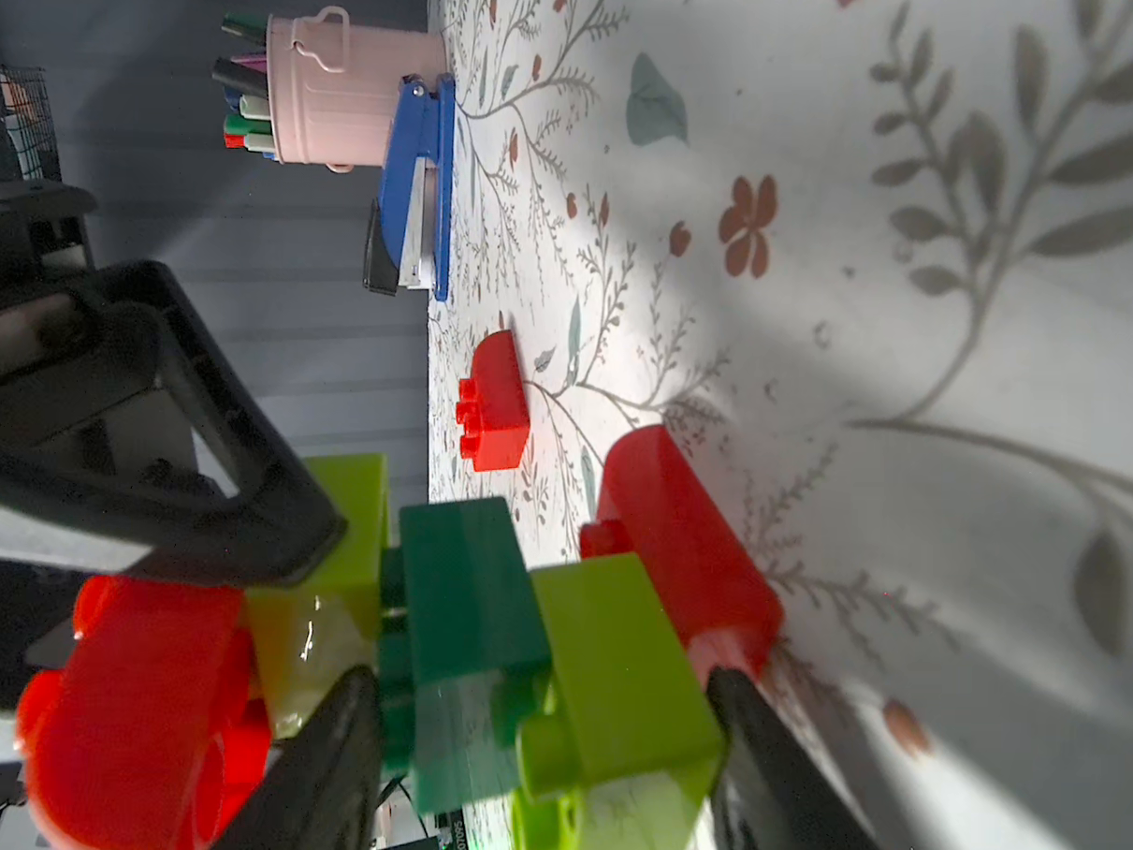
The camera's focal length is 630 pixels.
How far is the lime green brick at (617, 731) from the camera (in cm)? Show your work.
Real size ~ 2.6 cm
Opposite edges: (521, 724), (724, 740)
Size in pixels = sqrt((724 - 521)**2 + (740 - 724)**2) = 204 px
Depth = focal length * real size / size in pixels = 630 * 2.6 / 204 = 8.0 cm
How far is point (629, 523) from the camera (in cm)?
11.4
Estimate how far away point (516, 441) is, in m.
0.241
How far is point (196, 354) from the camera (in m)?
0.127
